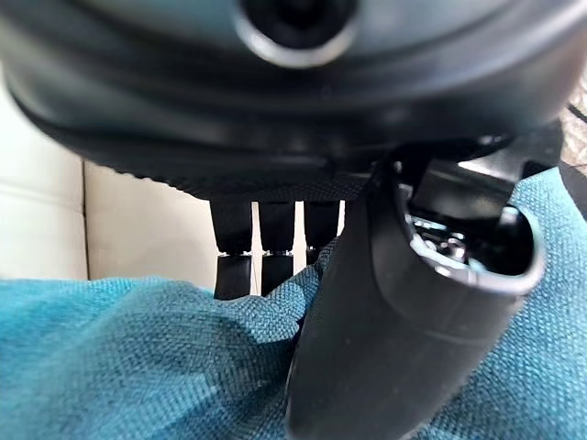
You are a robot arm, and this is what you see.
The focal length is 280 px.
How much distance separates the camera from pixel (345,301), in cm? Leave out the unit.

6.5

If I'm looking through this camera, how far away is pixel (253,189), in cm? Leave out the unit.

8.0

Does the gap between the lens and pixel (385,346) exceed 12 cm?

no

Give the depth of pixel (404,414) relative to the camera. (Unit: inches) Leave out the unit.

2.6

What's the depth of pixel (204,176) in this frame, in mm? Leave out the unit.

67

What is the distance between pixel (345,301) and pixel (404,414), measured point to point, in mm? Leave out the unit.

30

